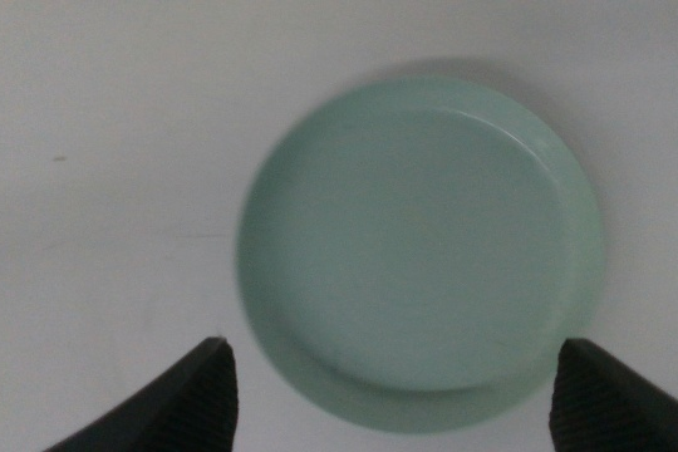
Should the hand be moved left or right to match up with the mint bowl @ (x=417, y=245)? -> That's right.
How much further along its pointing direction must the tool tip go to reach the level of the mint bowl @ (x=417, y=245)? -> Estimated 0.18 m.
